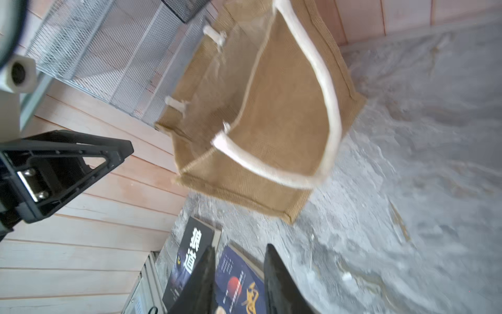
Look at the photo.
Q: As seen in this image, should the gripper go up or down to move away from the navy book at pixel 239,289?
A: Up.
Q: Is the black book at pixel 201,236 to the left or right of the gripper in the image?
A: Left.
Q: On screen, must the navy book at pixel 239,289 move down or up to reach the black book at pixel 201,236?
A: Up.
